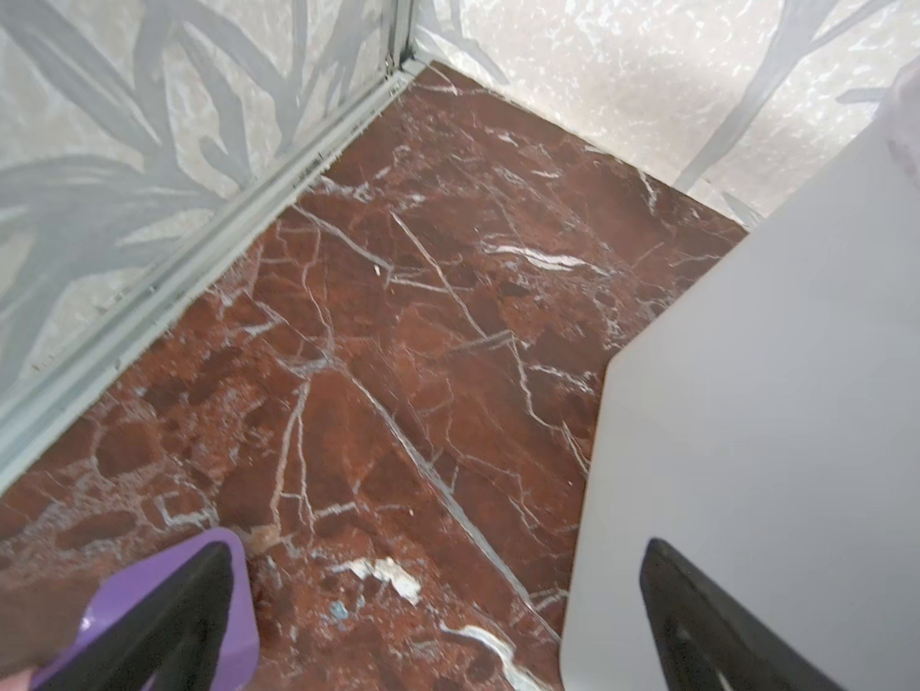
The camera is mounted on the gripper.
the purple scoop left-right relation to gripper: left
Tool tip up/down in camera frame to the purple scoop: down
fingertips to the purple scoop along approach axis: 7.8 centimeters
